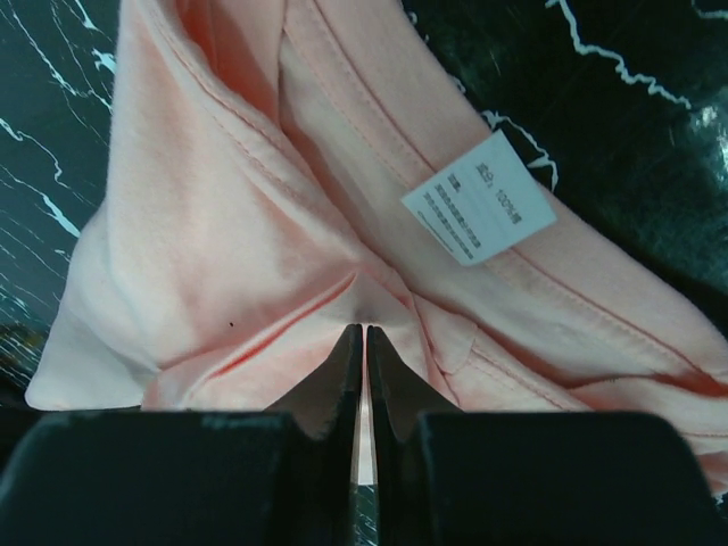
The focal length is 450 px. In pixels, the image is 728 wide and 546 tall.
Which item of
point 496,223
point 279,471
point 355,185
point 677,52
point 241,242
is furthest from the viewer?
point 241,242

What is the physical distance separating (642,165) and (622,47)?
0.086 feet

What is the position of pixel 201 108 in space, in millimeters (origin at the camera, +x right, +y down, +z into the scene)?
(-47, -48, 124)

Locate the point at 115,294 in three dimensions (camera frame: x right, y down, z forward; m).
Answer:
(-0.116, 0.007, 0.202)

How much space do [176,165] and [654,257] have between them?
0.14 meters

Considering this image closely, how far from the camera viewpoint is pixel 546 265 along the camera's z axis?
0.12 metres

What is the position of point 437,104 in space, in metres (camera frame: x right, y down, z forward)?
(0.017, -0.042, 0.108)

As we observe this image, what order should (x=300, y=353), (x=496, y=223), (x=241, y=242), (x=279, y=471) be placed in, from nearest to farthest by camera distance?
1. (x=279, y=471)
2. (x=496, y=223)
3. (x=241, y=242)
4. (x=300, y=353)

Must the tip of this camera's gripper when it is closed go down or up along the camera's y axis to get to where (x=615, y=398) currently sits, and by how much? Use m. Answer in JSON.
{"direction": "down", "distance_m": 0.020}

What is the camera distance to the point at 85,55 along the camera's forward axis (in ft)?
0.47

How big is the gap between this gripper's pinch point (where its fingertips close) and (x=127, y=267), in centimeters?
10.0

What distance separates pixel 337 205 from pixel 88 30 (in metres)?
0.10

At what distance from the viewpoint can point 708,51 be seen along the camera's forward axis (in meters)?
0.08

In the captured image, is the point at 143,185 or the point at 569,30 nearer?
the point at 569,30

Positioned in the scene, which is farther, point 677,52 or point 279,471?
point 677,52

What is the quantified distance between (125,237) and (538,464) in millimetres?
170

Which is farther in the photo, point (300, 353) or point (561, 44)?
point (300, 353)

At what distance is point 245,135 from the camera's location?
122mm

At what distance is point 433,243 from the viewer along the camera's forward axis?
5.21 inches

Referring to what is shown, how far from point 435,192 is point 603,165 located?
4.0 centimetres

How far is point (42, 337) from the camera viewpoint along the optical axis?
1.276 feet

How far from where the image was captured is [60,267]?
0.27 m

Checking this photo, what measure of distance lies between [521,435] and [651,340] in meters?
0.12

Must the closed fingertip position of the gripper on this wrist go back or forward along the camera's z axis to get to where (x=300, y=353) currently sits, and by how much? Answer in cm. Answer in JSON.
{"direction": "forward", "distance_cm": 2.9}

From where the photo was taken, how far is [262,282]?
0.17 metres

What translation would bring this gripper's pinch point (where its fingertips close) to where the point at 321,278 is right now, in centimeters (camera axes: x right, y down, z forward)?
(-1.4, -1.9, 0.3)

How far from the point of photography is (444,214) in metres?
0.12
